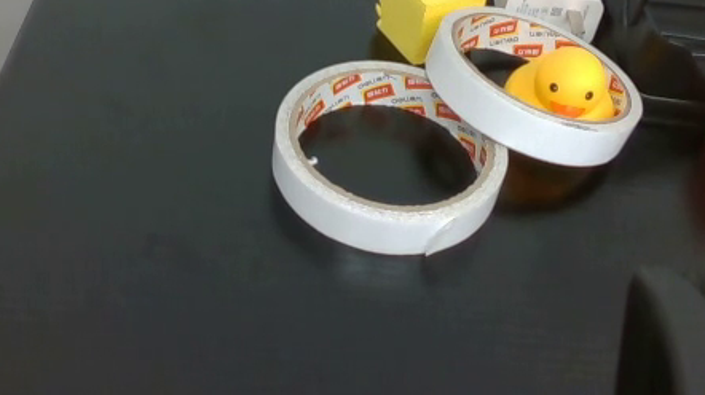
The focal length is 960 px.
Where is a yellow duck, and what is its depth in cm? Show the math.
Pixel: (562, 83)
Edges: (522, 65), (609, 94)
Apparent size = √((609 - 522)² + (94 - 65)²) = 92 px
Physical size ≈ 4.0 cm
Depth = focal length × physical size / apparent size = 960 × 4.0 / 92 = 41.7 cm
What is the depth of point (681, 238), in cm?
38.6
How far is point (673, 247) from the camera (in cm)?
38.2
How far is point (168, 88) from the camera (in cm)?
41.4
